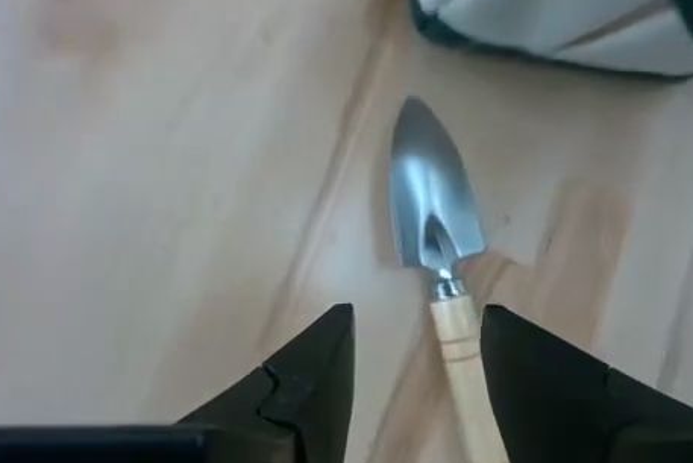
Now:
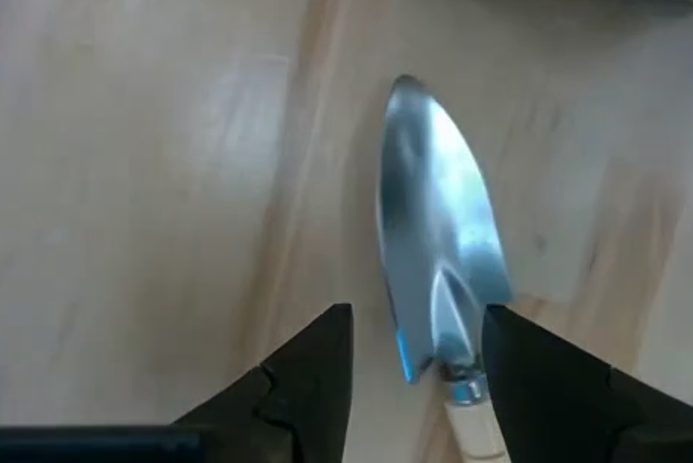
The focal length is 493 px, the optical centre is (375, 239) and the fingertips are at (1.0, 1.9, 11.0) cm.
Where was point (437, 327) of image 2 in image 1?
[426, 248]
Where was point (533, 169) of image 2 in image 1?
[504, 173]
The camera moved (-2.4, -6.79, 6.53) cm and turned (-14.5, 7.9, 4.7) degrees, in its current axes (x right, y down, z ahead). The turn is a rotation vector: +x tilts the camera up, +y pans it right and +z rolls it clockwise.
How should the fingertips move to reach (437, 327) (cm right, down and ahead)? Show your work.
Match in image 1: (426, 248)
Lens distortion: small
Corrected for the turn = (426, 248) rotated by (14.5, -7.9, -4.7) degrees = (353, 120)
Shift in y = 120 − 327 = -207 px
Pixels from centre = 120 − 239 = -119 px
Depth = (focal length × move down − pixels from centre × move ahead) / shift = (493 × (-6.79) − (-119) × 6.53) / (-207) = (-3347.47 − (-777.07)) / (-207) = -2570.4 / (-207) = 12.4 cm
Right of the camera = (x − centre x) × depth / focal length = (437 − 375) × 12.4 / 493 = 1.6 cm
Down from the camera = (y − centre y) × depth / focal length = (327 − 239) × 12.4 / 493 = 2.2 cm
Offset = (right, down, depth) − fingertips = (1.6, 2.2, 12.4) − (1.0, 1.9, 11.0) = (0.6, 0.3, 1.4) cm
Between the fingers? maybe
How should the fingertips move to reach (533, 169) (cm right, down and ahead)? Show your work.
Match in image 1: (504, 173)
Lens distortion: small
Corrected for the turn = (504, 173) rotated by (14.5, -7.9, -4.7) degrees = (428, 34)
Shift in y = 34 − 169 = -135 px
Pixels from centre = 34 − 239 = -205 px
Depth = (focal length × move down − pixels from centre × move ahead) / shift = (493 × (-6.79) − (-205) × 6.53) / (-135) = (-3347.47 − (-1338.65)) / (-135) = -2008.82 / (-135) = 14.9 cm
Right of the camera = (x − centre x) × depth / focal length = (533 − 375) × 14.9 / 493 = 4.8 cm
Down from the camera = (y − centre y) × depth / focal length = (169 − 239) × 14.9 / 493 = -2.1 cm
Offset = (right, down, depth) − fingertips = (4.8, -2.1, 14.9) − (1.0, 1.9, 11.0) = (3.8, -4.0, 3.9) cm
Between the fingers? no
